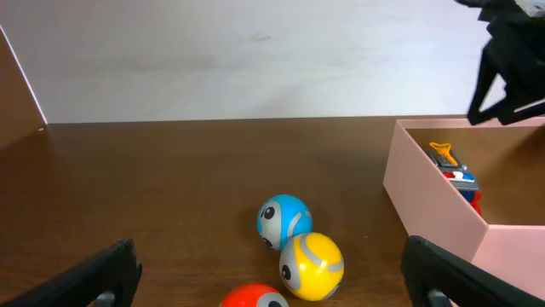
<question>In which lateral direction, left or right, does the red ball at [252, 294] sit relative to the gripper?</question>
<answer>Left.</answer>
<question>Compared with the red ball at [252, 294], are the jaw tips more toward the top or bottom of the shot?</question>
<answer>Top.</answer>
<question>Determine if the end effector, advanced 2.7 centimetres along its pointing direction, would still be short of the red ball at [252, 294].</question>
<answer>Yes.</answer>
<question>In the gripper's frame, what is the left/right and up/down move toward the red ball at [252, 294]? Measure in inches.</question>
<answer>Left by 0.6 inches, down by 4.4 inches.</answer>
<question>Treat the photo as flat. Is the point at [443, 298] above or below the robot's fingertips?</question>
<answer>Below.</answer>
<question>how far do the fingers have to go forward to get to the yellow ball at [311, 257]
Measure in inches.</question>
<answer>Around 4.0 inches.</answer>
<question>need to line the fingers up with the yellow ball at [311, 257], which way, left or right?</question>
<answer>Right.</answer>
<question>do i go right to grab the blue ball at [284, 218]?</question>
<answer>Yes.</answer>
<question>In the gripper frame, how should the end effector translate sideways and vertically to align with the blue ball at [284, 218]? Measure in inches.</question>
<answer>Right by 0.5 inches, down by 4.2 inches.</answer>
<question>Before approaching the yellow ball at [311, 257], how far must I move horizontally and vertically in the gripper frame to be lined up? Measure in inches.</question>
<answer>Right by 1.3 inches, down by 4.3 inches.</answer>
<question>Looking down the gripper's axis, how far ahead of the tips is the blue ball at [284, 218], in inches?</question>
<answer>Around 5.9 inches.</answer>
